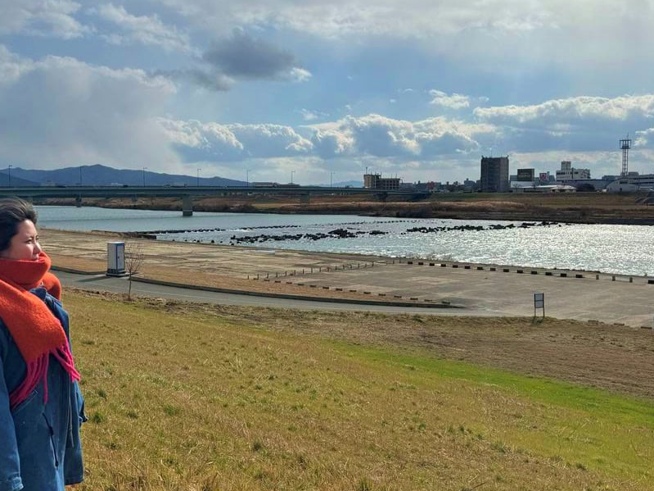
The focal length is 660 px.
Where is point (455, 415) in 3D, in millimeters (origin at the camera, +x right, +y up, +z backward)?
(2929, -3909, -15578)

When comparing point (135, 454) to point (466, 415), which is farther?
point (466, 415)

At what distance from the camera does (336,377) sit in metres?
17.9

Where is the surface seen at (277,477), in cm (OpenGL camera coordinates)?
(-61, -279, -792)

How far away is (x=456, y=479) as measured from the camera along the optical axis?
10242 mm

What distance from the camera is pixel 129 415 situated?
31.2 feet

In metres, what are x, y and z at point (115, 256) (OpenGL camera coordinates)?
(-15.14, -0.84, -45.67)

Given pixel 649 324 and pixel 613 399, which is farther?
pixel 649 324

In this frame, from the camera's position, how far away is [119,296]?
35.5 metres

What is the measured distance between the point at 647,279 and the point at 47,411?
2557 inches

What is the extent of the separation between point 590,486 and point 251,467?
6056 millimetres

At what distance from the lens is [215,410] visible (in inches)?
438

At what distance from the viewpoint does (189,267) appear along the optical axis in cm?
6265

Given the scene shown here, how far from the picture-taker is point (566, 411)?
18.6m

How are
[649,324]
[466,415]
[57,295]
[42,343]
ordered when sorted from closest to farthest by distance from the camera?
1. [42,343]
2. [57,295]
3. [466,415]
4. [649,324]

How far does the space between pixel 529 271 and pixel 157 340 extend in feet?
168

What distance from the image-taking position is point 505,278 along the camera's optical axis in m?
60.3

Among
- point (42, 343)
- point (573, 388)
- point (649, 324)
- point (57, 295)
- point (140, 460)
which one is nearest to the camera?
point (42, 343)

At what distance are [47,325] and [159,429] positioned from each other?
618 centimetres

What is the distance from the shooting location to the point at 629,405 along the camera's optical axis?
67.1 ft

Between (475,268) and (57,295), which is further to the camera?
(475,268)

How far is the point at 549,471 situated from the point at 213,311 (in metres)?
24.2

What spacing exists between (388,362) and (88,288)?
22.3 meters
